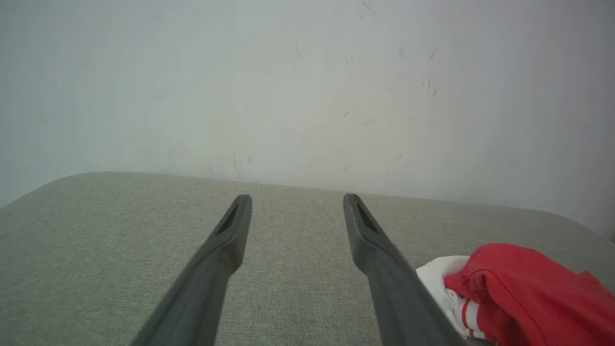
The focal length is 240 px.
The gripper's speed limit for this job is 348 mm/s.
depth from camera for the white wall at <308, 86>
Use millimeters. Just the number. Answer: 490
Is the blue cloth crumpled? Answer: The crumpled cloth-like item is red and white, not blue.
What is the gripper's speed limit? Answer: The gripper's speed limit is 348 mm/s.
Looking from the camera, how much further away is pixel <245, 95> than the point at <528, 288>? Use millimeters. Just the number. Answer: 335
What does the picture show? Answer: Two dark gripper fingers reach over a grey surface in front of a pale wall, with a crumpled red and white fabric-like item at the lower right.
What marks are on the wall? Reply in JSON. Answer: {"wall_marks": "small scattered scuffs or scratches"}
